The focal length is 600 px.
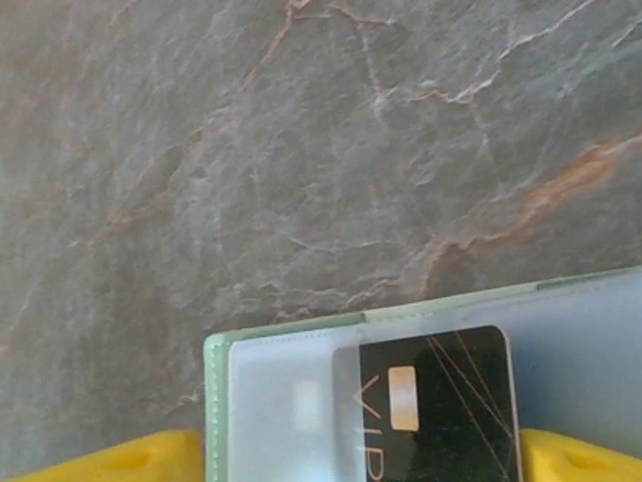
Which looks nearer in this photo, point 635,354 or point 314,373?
point 635,354

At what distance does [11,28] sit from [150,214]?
29.4cm

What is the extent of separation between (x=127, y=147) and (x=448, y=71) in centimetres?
16.5

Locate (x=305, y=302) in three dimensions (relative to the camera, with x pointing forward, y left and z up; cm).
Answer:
(15.7, 0.4, -1.6)

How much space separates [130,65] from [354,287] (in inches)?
6.87

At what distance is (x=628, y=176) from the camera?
98 millimetres

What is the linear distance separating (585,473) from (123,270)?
7.95 inches

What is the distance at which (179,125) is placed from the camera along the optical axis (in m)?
0.22

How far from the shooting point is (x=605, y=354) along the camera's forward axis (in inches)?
3.61

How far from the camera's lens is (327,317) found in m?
0.15

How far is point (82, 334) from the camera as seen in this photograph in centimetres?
26.4

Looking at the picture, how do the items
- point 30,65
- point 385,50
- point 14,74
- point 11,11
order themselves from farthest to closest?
point 11,11, point 14,74, point 30,65, point 385,50

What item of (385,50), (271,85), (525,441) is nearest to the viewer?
(525,441)

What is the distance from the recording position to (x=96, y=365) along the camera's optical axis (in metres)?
0.25

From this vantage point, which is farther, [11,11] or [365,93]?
[11,11]

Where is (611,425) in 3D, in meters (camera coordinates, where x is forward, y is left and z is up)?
(0.089, -0.044, -0.028)

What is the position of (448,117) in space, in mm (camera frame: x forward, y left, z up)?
(129, -28, 27)

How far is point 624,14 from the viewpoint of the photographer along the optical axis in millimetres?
102

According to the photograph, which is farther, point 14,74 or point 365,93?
point 14,74

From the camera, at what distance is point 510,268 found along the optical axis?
11.3 centimetres

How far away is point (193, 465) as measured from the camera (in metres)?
0.09

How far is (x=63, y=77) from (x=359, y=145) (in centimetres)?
24.4

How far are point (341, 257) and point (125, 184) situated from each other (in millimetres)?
136
